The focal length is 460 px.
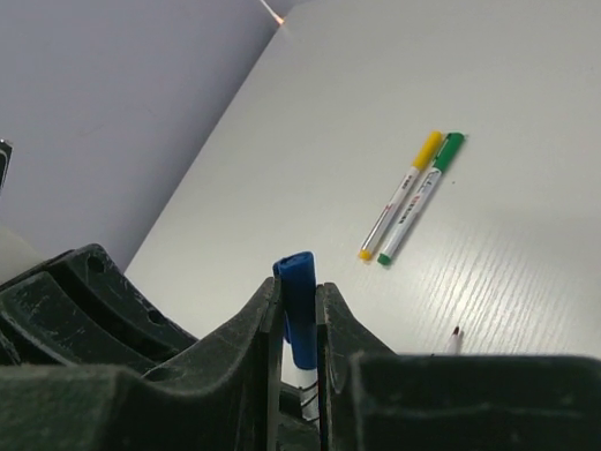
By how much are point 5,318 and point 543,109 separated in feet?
1.301

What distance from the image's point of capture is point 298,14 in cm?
79.0

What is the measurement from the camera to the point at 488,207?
359mm

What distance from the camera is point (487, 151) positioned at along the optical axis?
388 millimetres

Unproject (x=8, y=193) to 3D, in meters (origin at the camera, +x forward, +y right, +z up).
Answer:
(0.638, -0.402, 0.044)

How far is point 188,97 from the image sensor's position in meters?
0.785

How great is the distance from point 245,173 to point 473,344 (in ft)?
1.320

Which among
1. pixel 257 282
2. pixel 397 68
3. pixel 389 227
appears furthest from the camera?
pixel 397 68

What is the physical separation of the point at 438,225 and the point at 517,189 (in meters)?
0.068

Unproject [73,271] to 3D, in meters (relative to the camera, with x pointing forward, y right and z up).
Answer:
(0.174, -0.086, -0.018)

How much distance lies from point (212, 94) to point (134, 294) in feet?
2.237

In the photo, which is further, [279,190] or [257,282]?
[279,190]

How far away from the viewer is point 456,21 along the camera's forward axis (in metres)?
0.508

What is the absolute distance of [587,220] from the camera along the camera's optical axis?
0.304 meters

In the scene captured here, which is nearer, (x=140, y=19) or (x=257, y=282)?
(x=257, y=282)

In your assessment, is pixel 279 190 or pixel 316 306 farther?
pixel 279 190

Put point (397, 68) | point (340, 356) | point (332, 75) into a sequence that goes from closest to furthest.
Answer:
point (340, 356) → point (397, 68) → point (332, 75)

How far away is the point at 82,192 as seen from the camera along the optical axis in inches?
27.50

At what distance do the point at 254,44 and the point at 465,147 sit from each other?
568 millimetres

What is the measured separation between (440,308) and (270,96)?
1.536 feet

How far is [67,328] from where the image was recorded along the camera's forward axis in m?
0.158

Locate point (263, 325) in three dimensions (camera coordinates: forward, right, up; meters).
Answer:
(0.102, -0.008, -0.023)

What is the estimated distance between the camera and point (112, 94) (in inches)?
27.77
